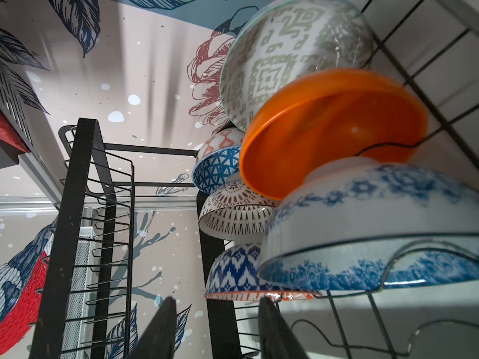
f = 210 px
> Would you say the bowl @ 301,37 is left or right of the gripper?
right
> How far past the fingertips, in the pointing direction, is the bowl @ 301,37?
16.2 centimetres
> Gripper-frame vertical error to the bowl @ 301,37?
11.4 centimetres up
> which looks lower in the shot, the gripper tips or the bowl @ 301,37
the gripper tips
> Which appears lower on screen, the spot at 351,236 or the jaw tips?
the jaw tips
